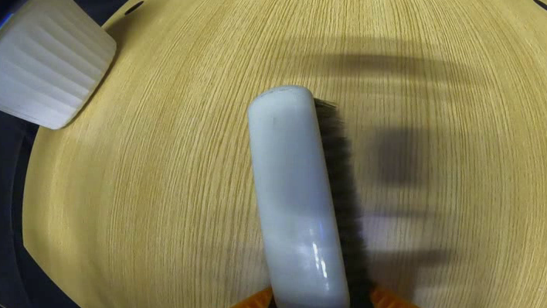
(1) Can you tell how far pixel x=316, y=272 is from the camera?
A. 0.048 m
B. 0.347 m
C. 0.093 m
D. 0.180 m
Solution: C. 0.093 m
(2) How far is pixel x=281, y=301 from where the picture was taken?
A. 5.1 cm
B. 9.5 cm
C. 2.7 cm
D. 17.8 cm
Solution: B. 9.5 cm
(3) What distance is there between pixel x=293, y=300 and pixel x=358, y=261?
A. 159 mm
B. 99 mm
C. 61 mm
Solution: C. 61 mm
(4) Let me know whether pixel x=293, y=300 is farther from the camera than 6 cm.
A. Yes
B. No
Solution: A. Yes
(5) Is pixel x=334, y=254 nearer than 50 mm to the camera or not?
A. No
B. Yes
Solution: A. No
